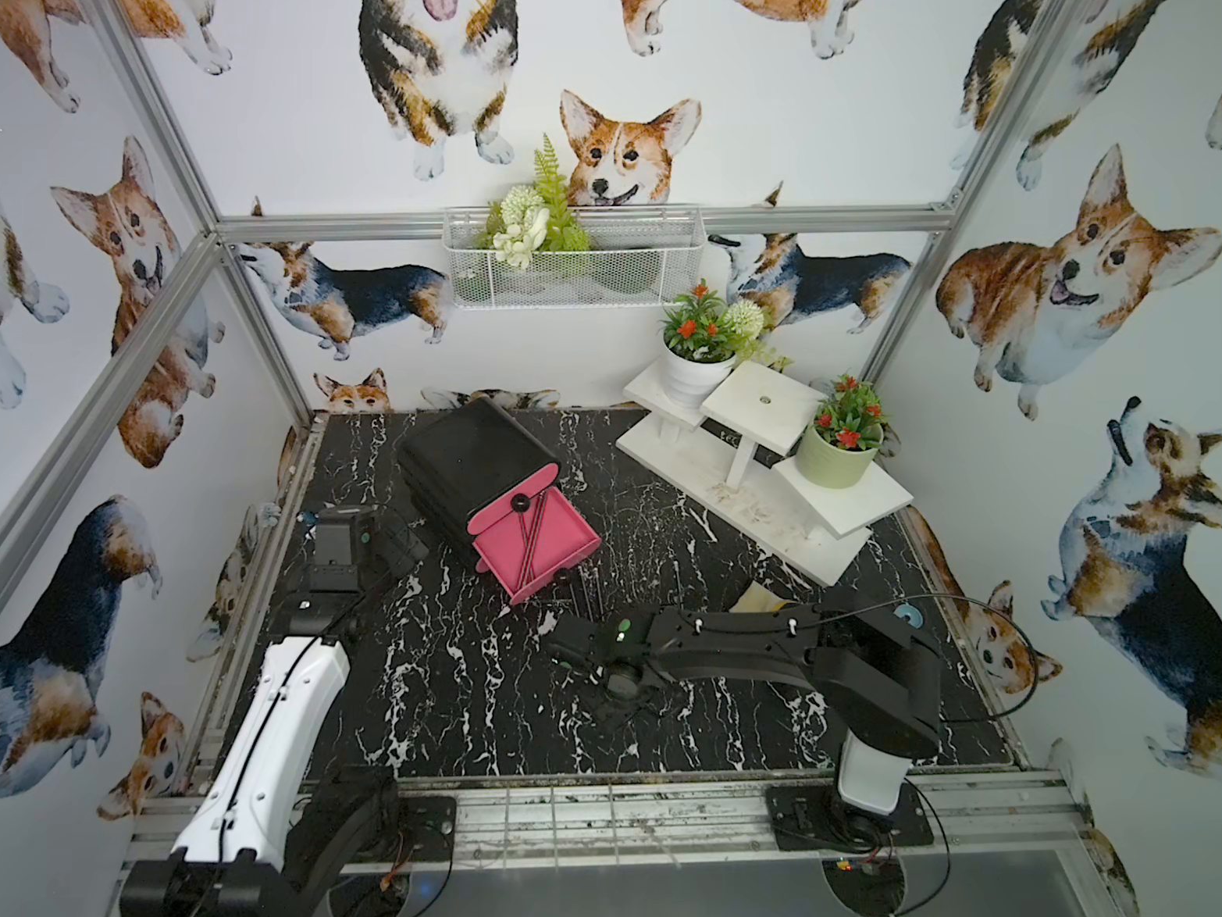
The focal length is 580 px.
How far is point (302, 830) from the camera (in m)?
0.553
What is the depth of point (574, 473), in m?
1.134
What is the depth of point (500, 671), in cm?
88.7
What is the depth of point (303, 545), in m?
1.037
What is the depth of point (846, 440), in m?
0.828
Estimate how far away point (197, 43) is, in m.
0.763
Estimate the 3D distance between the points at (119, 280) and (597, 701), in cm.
81.7
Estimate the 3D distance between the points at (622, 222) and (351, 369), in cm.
61.7
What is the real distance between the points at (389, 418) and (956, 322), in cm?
107.1
